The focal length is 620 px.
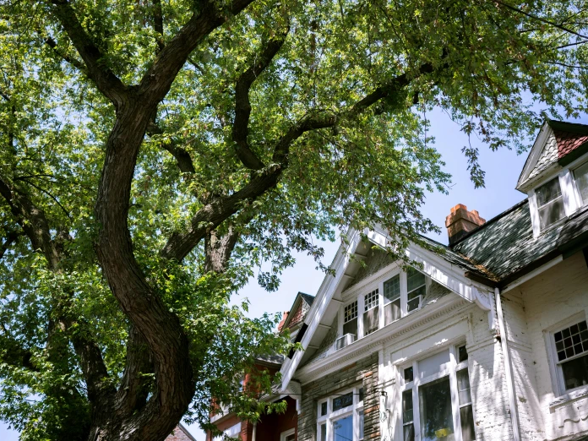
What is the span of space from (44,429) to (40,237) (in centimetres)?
428

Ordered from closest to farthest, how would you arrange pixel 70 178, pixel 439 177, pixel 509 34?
pixel 509 34 → pixel 70 178 → pixel 439 177

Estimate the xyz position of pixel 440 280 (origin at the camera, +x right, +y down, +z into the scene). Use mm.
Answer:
(3400, 1382, 14303)

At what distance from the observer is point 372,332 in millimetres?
16259

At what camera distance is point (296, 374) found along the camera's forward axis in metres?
18.3

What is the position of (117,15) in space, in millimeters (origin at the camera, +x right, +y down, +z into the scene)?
(-3848, -4454, 13375)

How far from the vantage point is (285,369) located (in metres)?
18.4

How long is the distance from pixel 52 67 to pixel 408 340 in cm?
1094

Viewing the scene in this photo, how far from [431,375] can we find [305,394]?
492 cm

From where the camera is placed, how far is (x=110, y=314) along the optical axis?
11.5 metres

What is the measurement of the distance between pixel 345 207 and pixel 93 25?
6.40 metres

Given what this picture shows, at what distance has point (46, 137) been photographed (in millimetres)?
17783

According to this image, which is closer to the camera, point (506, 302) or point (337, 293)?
point (506, 302)

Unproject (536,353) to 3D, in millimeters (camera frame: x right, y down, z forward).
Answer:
(4979, 2738, 12692)

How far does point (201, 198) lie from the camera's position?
1435 cm

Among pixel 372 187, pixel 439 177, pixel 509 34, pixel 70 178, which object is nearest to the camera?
pixel 509 34

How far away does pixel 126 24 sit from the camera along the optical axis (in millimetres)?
14749

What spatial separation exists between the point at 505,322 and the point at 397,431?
12.4 ft

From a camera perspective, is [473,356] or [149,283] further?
[473,356]

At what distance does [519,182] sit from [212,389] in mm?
8747

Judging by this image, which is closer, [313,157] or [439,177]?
[313,157]

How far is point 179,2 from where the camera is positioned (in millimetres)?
15668

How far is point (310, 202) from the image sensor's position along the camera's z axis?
51.1ft
